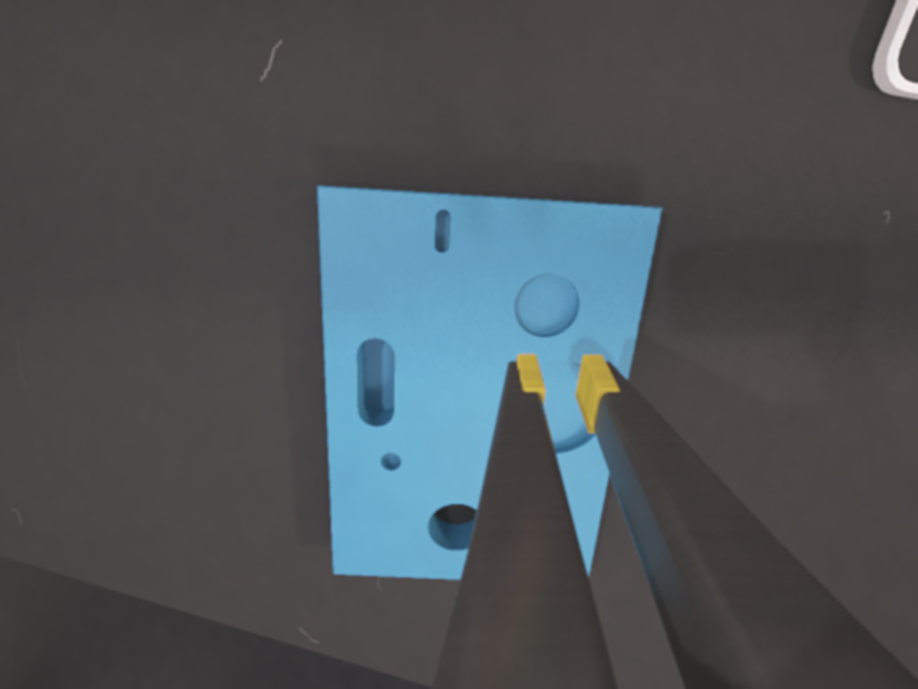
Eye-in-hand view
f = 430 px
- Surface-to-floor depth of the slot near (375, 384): 0.015 m
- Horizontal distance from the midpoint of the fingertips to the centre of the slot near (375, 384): 0.062 m
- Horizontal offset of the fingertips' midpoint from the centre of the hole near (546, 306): 0.010 m
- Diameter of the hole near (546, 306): 0.024 m
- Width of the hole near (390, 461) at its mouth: 0.009 m
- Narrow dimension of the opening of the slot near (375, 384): 0.014 m
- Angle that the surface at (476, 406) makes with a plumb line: 90°
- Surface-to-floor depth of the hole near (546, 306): 0.004 m
